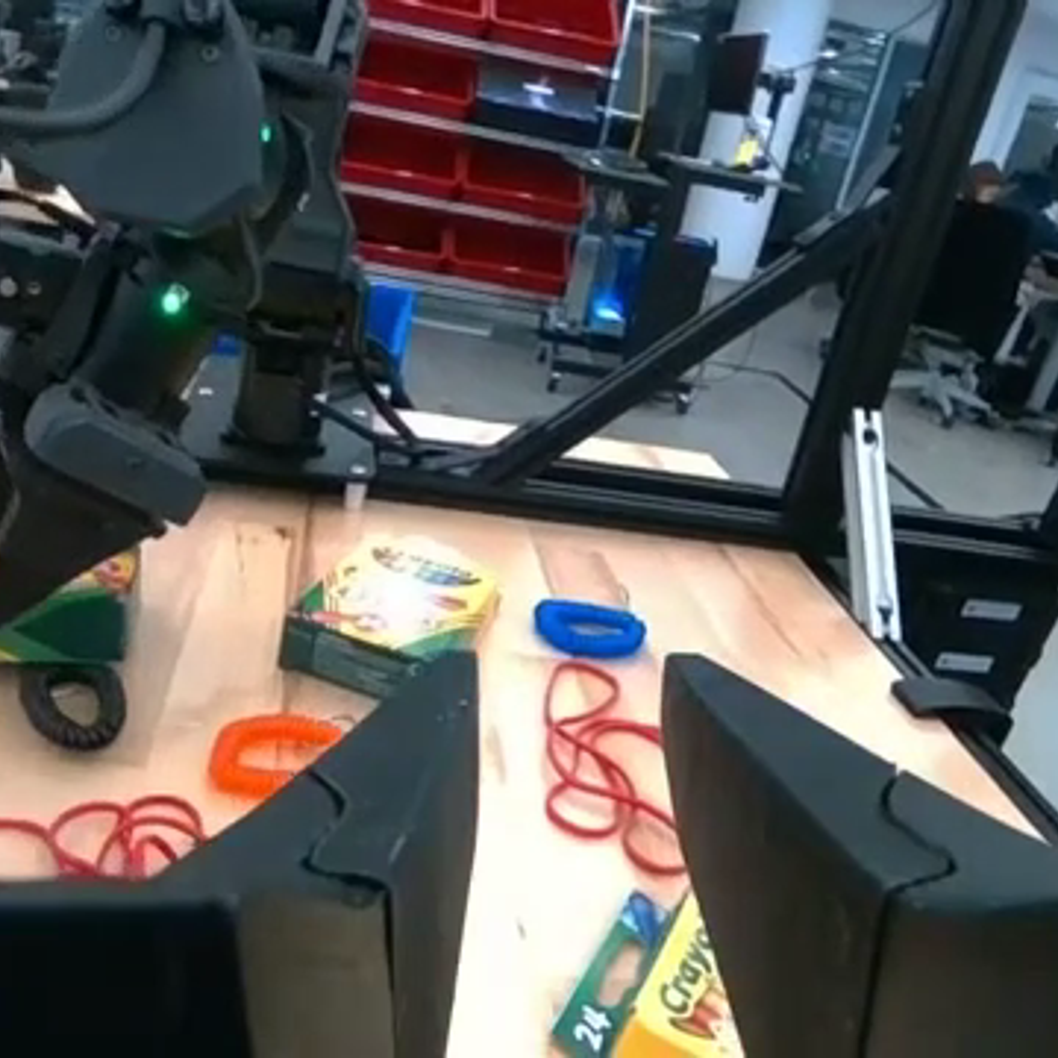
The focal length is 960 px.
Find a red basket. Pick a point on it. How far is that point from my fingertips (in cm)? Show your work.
Where the fingertips would meet: pixel (578, 703), depth: about 11.0 cm
Red basket: pixel (518, 180), depth: about 364.0 cm
Forward = object depth - fingertip depth = 364.0 - 11.0 = 353.0 cm
Right of the fingertips: about 10.0 cm
Down from the fingertips: about -138.6 cm
Total distance = sqrt(forward^2 + right^2 + down^2) = sqrt(353.0^2 + 10.0^2 + (-138.6)^2) = 379.4 cm
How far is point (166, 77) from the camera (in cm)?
27.4
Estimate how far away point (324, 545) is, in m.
0.535
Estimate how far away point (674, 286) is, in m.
3.588
